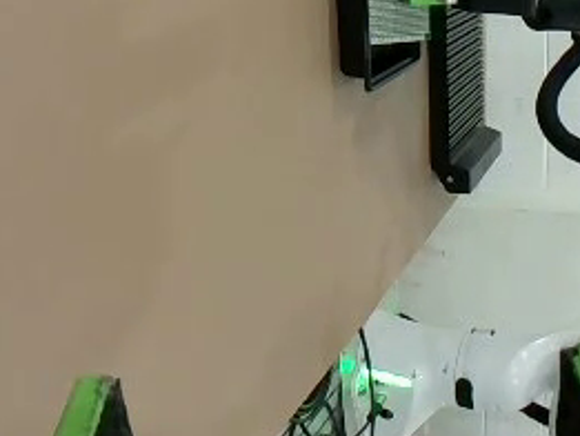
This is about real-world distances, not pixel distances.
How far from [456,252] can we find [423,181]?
1.382m

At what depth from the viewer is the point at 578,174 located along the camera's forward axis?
202.5cm

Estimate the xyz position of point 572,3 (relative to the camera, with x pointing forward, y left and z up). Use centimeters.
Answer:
(63.8, -23.9, 18.1)

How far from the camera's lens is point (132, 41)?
0.410 meters

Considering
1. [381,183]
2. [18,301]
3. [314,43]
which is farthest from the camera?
[381,183]

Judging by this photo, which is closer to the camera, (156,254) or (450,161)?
(156,254)

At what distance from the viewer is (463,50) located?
36.54 inches

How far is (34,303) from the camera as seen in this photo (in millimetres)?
365

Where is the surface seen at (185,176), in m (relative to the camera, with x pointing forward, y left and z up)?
(0.471, 0.062, 0.023)

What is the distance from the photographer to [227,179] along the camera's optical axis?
0.515 meters

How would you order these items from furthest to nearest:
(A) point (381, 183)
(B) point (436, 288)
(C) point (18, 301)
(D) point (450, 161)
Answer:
(B) point (436, 288), (D) point (450, 161), (A) point (381, 183), (C) point (18, 301)

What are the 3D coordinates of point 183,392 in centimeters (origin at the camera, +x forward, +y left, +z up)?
(48.7, 6.6, -10.8)

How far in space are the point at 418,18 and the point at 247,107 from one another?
309mm

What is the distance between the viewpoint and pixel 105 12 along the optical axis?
0.387 meters

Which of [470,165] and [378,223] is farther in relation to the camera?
[470,165]

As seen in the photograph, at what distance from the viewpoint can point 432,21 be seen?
0.856 m

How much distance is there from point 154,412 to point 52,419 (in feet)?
0.303

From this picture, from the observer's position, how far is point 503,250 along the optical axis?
7.138ft

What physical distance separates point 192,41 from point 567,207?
179.4cm

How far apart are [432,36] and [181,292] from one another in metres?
0.510

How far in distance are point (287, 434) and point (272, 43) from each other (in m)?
0.587

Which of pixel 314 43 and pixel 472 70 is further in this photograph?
pixel 472 70

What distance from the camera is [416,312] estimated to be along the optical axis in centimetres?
235.1
